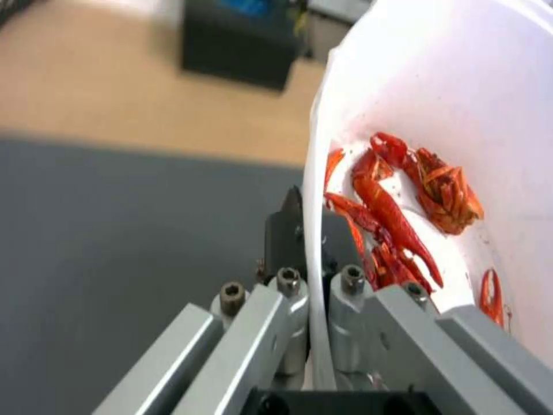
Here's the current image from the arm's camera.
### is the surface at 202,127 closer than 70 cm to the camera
Yes.

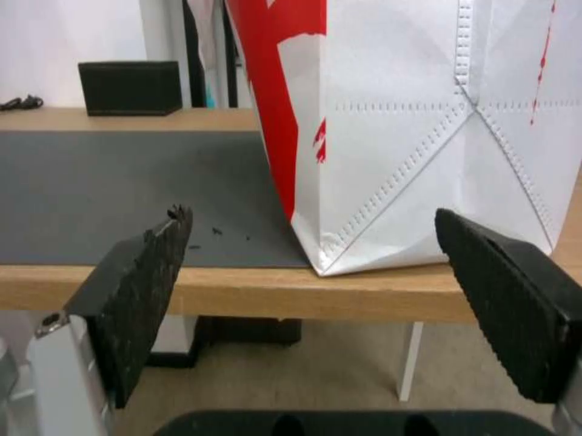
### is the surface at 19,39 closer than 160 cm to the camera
Yes.

